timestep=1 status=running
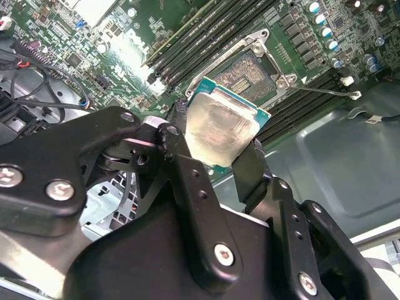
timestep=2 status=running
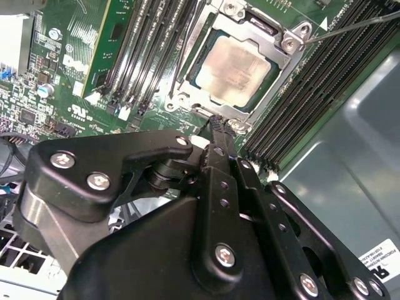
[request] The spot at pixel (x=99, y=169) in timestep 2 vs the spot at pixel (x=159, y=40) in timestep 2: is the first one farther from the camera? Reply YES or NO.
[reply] NO
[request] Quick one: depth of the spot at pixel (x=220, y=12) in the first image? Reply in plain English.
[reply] The distance between the lens and the spot at pixel (x=220, y=12) in the first image is 8.7 inches.
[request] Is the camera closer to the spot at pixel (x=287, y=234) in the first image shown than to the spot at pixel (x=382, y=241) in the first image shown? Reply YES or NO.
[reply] YES
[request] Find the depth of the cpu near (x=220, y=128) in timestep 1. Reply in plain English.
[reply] Seen from the camera, the cpu near (x=220, y=128) in timestep 1 lies at a depth of 5.5 inches.
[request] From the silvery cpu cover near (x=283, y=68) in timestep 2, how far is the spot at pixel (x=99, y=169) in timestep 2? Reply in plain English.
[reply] distance from the silvery cpu cover near (x=283, y=68) in timestep 2 to the spot at pixel (x=99, y=169) in timestep 2 is roughly 5.9 inches
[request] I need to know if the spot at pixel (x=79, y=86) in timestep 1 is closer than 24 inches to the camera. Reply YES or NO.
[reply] YES
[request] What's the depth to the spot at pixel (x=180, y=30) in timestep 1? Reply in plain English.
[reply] The range from the camera to the spot at pixel (x=180, y=30) in timestep 1 is 8.0 inches.
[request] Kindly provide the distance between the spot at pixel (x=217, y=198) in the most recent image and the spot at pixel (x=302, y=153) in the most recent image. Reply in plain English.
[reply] The distance separating the spot at pixel (x=217, y=198) in the most recent image and the spot at pixel (x=302, y=153) in the most recent image is roughly 6.2 inches.
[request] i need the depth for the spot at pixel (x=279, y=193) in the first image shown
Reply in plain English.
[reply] By my estimate, the spot at pixel (x=279, y=193) in the first image shown is 4.3 inches from the camera.
